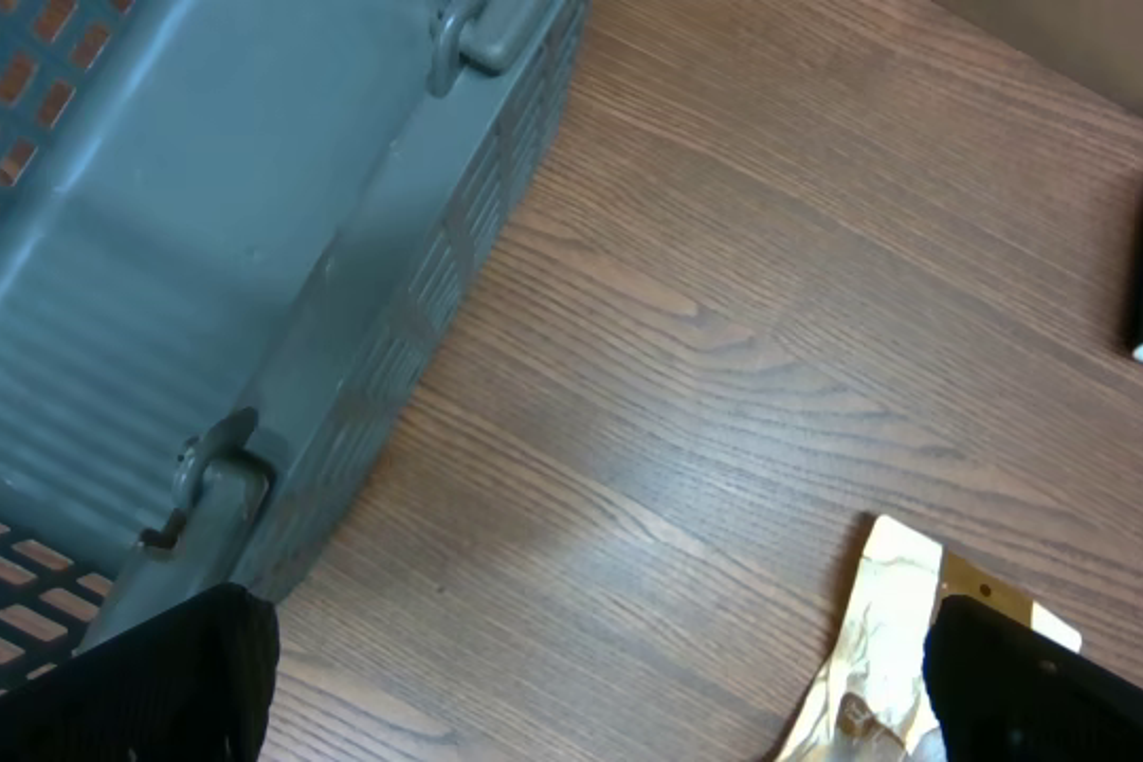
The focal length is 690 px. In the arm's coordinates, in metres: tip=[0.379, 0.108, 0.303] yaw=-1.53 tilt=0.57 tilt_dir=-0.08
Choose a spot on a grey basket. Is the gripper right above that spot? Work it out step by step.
Grey basket: pixel (223, 172)
Spot straight below the gripper: (550, 495)
Error right in the picture ≈ -0.193 m
Error up in the picture ≈ 0.184 m
Picture right, in the arm's axes = (cos(yaw), sin(yaw)) = (cos(-1.53), sin(-1.53)) = (0.041, -0.999)
Picture up, in the arm's axes = (-sin(yaw), cos(yaw)) = (0.999, 0.041)
Move = error right × picture right + error up × picture up = -0.193 × (0.041, -0.999) + 0.184 × (0.999, 0.041) = (0.176, 0.200) m
New position = tip + move = (0.379, 0.108) + (0.176, 0.200) = (0.555, 0.308) m
Length of the move = √(0.176² + 0.200²) = 0.266 m
Lined up (within 0.02 m)? 0.266 ≥ 0.02, so no
